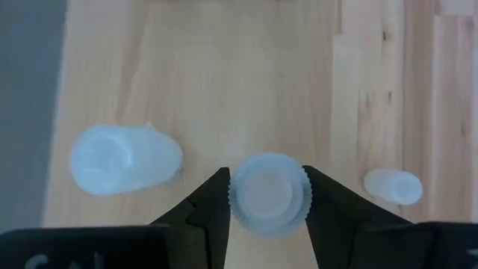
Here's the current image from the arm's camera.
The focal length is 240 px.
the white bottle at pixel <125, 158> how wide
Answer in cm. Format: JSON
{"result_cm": 3.1}
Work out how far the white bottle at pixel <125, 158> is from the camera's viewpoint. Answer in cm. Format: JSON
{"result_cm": 10.6}
